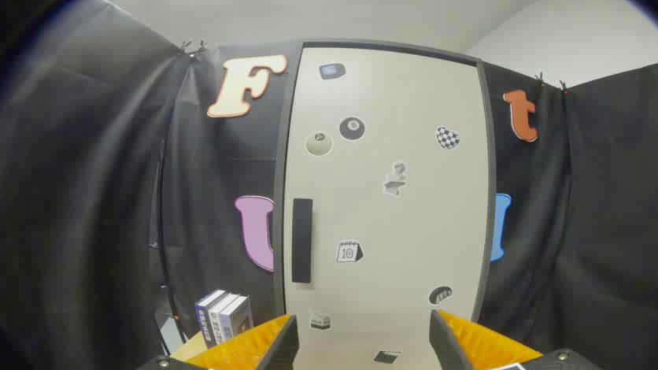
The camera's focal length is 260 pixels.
Q: Would you say the point at <371, 328> sits under 200 millimetres away from the camera? Answer yes or no.
A: no
Q: Check which of the point at <343, 135> and the point at <537, 220> is farther from the camera.
A: the point at <537, 220>
Q: Please give distance of the point at <276, 294> from the point at <401, 334>. Give it in mm. No need to be exact. Don't use digits.
A: two hundred forty millimetres
Q: what is distance of the point at <276, 294> to the camera
Give it in mm. No need to be exact. Don't use digits.
A: three hundred eighty-seven millimetres
